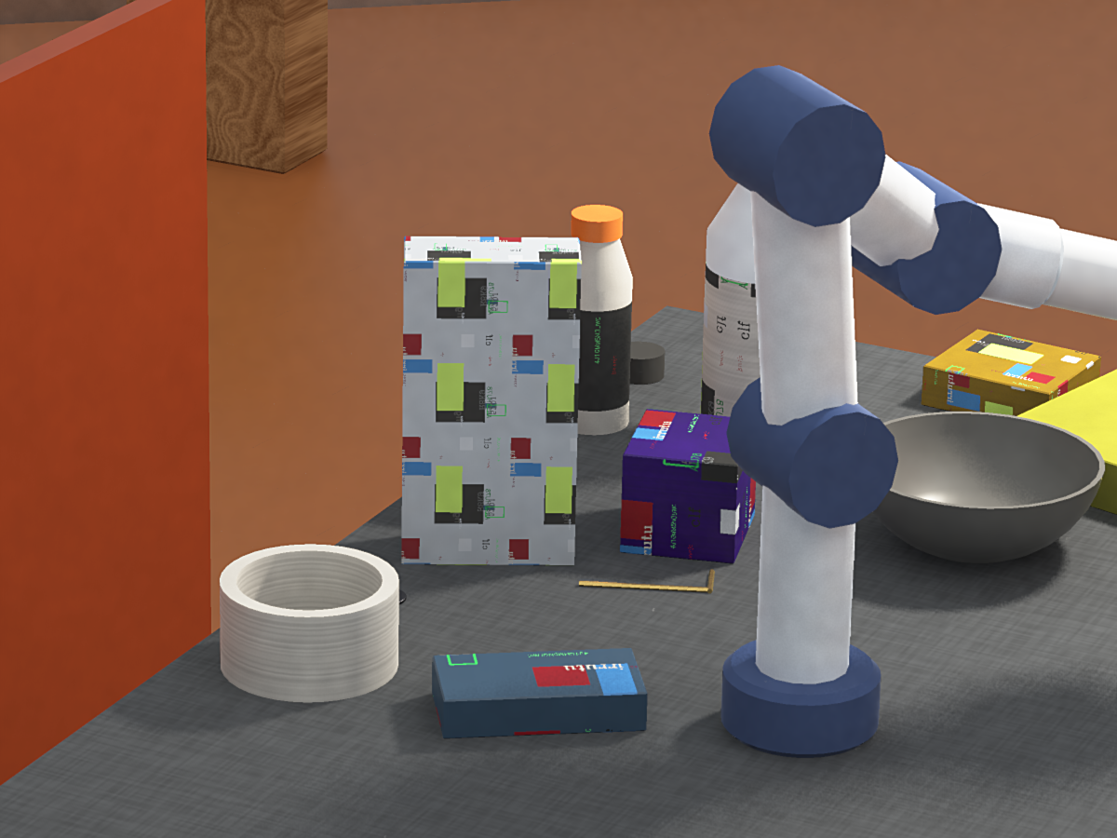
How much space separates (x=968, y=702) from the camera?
2316 millimetres

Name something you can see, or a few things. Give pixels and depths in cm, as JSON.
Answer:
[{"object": "box", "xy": [490, 400], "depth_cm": 242.9}]

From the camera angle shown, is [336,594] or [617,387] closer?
[336,594]

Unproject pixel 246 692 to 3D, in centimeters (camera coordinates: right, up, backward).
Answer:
(-16.1, -14.1, -231.0)

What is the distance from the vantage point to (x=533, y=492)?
2.450 meters

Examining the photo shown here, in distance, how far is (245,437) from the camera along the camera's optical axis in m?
4.265

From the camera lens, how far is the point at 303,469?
13.756 feet

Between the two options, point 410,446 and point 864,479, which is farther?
point 410,446

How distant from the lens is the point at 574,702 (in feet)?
7.431

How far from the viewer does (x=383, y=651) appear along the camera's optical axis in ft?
7.589

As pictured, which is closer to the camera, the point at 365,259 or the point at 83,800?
the point at 83,800

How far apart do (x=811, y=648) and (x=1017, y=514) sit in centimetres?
23.3

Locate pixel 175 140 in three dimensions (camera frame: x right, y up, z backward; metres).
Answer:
(-0.252, 0.183, -2.945)

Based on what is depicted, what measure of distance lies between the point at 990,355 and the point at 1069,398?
9.0 centimetres

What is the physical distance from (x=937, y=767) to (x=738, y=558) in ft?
0.893

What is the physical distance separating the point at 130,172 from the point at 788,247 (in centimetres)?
83.9

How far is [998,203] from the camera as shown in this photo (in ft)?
16.210

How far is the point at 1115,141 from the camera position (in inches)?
202.87
